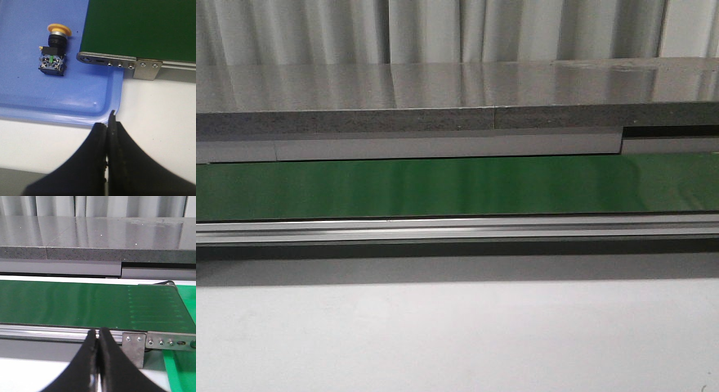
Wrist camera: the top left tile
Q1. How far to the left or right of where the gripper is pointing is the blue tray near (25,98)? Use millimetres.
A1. Left: 126 mm

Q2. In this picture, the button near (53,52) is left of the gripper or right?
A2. Left

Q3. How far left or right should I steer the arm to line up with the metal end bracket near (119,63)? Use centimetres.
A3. Right: 1.9 cm

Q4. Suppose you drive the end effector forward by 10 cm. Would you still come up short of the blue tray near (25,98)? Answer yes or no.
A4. Yes

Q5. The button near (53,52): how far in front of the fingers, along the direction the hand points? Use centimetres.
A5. 21.5 cm

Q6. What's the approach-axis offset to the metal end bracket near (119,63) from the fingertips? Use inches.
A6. 6.5 in

